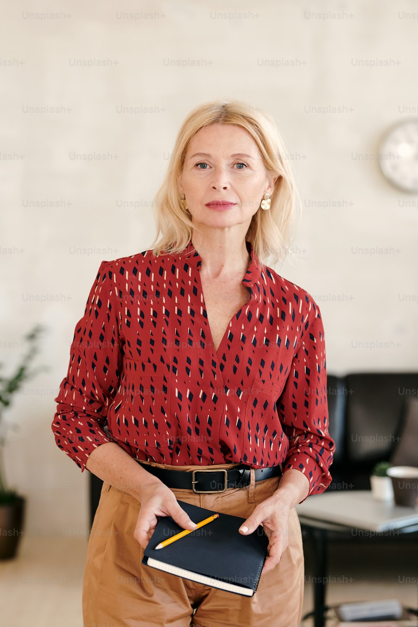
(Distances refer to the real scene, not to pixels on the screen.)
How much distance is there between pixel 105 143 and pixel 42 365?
1384mm

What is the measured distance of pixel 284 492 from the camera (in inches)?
44.4

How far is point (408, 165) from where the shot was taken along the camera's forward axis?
3791mm

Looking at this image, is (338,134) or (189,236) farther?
(338,134)

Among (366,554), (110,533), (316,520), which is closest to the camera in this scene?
(110,533)

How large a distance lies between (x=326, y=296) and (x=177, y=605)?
294 centimetres

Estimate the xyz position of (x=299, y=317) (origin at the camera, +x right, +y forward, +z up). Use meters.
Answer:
(0.18, 1.24, -0.01)

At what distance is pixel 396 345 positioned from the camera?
152 inches

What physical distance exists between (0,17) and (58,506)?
2.96 m

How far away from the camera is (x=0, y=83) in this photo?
3.71 m

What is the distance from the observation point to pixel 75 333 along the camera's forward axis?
1214 mm

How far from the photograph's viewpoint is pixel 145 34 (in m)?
3.72

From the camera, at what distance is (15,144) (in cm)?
372

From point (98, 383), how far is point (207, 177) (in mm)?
449

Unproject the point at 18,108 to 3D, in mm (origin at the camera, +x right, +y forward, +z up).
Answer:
(-1142, 3723, 1225)

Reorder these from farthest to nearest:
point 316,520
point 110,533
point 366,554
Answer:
point 366,554
point 316,520
point 110,533

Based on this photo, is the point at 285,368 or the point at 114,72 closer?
the point at 285,368

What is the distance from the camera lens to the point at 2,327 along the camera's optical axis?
12.3ft

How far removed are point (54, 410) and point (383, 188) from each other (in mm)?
2416

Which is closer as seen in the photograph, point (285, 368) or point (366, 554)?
point (285, 368)

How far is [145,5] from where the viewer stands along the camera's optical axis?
3.72 meters

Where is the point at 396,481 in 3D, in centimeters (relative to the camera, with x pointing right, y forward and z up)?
(73, 242, -65)

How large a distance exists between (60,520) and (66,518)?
0.04 meters
